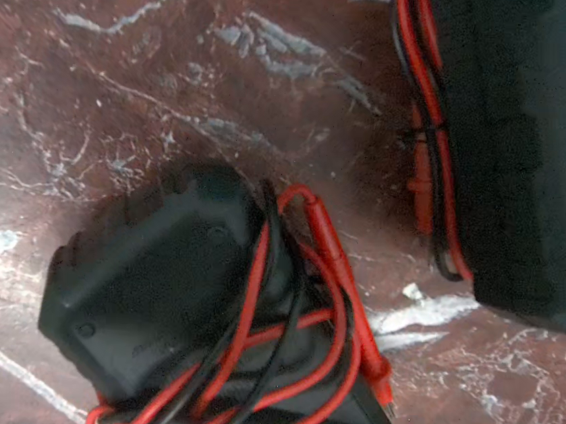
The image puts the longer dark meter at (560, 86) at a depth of 4.8 inches.
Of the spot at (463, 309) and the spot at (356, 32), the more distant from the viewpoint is the spot at (463, 309).
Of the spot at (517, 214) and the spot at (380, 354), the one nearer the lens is the spot at (517, 214).
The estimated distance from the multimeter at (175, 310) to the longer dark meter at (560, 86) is 4.1 inches.
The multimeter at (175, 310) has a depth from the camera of 4.6 inches.
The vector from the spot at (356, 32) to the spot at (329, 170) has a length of 1.7 inches.
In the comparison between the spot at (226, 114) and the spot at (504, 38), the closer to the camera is the spot at (504, 38).
